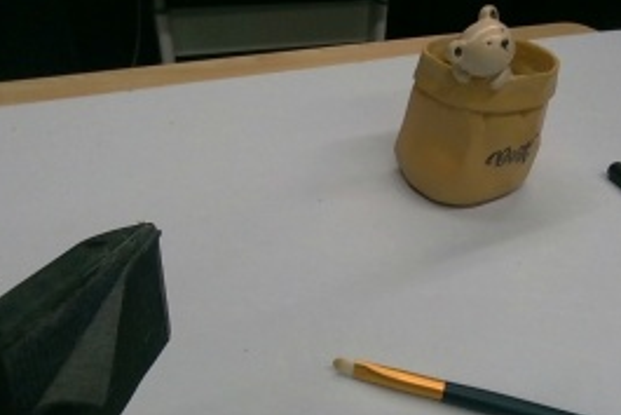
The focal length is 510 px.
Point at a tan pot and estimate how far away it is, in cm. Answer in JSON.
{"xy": [472, 127], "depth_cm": 26.5}
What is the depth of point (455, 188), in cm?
28.4
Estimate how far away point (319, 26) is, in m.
1.749
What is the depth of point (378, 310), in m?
0.228
